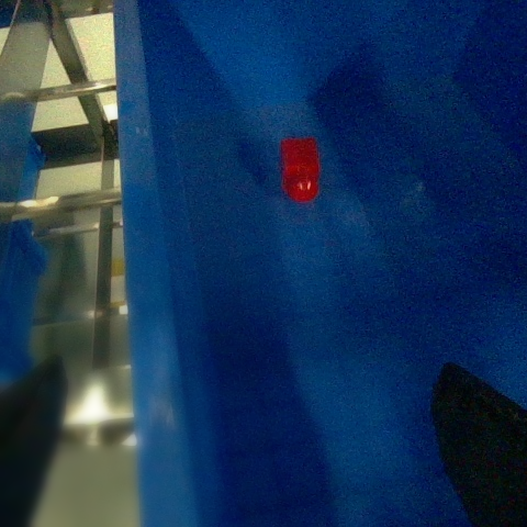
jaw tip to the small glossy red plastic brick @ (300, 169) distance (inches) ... 12.6
